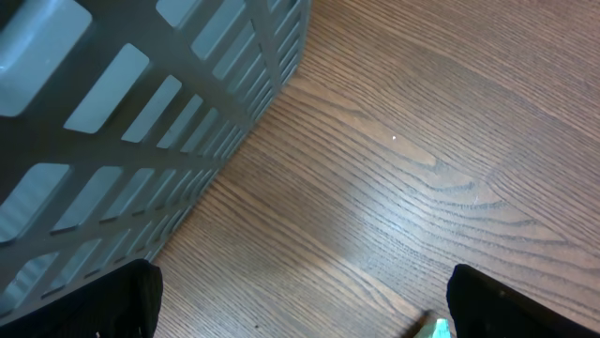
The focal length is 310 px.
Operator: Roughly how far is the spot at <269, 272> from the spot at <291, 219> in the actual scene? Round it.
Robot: 5 centimeters.
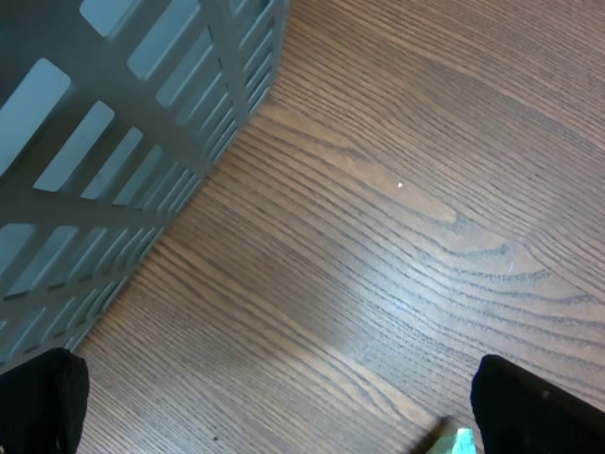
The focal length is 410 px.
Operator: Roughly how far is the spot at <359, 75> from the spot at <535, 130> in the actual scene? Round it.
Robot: 13 centimeters.
